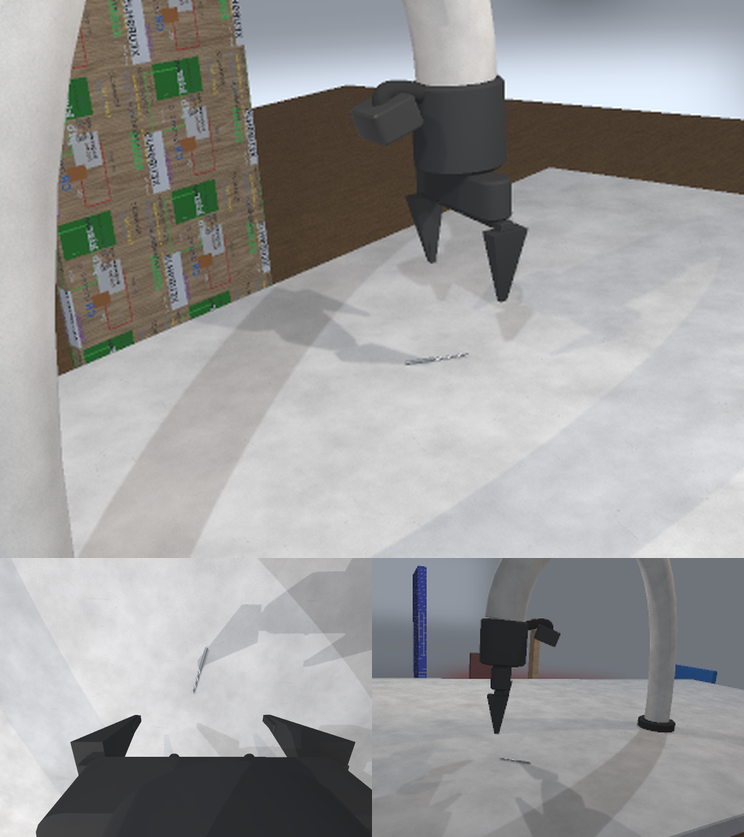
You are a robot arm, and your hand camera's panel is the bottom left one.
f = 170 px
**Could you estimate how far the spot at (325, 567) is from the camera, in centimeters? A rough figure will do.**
16 centimeters.

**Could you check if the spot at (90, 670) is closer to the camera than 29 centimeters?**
Yep.

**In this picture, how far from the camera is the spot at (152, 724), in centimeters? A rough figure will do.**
22 centimeters.

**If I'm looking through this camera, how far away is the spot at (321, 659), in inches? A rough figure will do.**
7 inches.

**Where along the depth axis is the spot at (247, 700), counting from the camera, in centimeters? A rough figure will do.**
20 centimeters.

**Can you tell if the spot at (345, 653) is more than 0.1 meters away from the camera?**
Yep.

